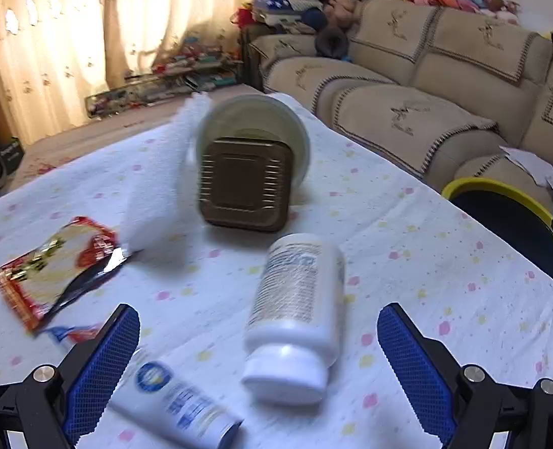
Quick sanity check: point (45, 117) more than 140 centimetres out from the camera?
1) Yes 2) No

1

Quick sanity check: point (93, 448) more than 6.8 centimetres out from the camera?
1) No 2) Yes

2

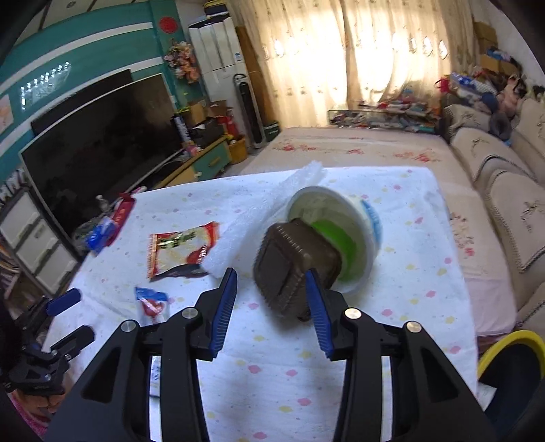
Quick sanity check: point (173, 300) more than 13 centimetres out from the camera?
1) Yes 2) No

1

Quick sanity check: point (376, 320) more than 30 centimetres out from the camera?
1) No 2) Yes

1

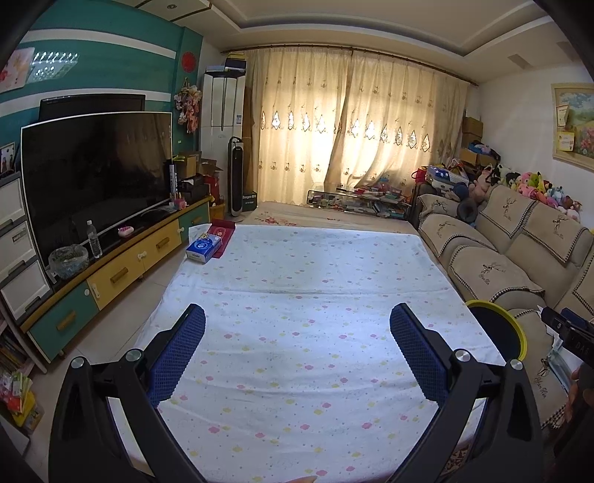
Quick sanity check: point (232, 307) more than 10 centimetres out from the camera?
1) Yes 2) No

1

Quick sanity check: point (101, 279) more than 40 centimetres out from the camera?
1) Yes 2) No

1

